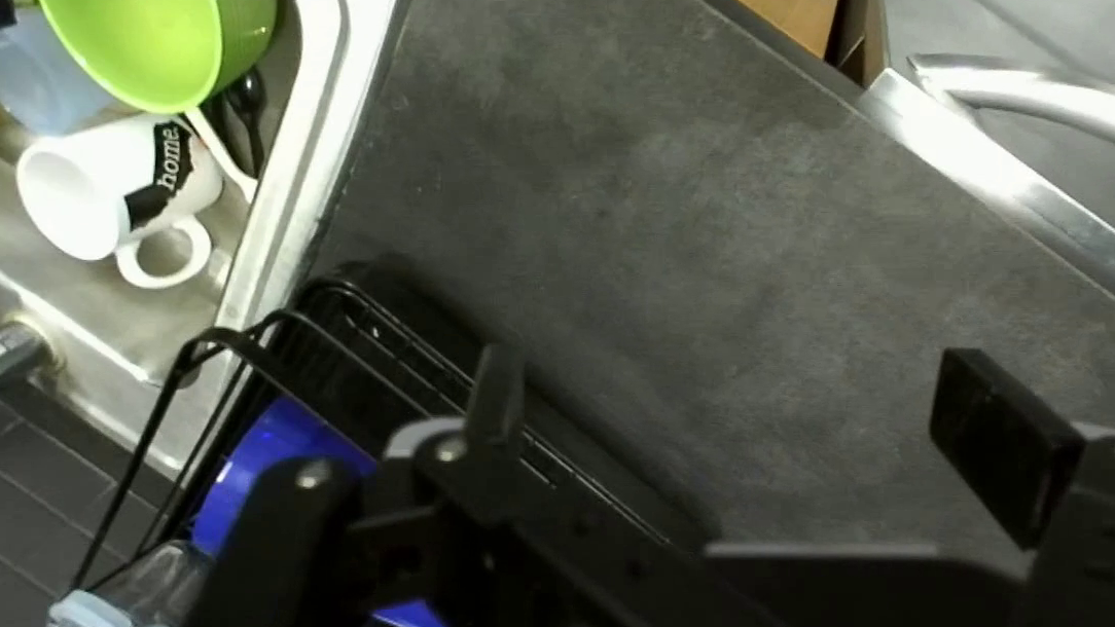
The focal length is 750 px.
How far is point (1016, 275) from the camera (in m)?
0.318
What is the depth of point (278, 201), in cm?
44.3
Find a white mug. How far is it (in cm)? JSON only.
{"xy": [107, 186], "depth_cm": 55.4}
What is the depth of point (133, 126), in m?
0.586
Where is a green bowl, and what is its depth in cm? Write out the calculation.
Pixel: (137, 10)
Edges: (45, 16), (278, 16)
Apparent size = 278 - 45 = 233 px
Real size ≈ 15.2 cm
Depth = focal length · real size / apparent size = 750 · 15.2 / 233 = 48.9 cm
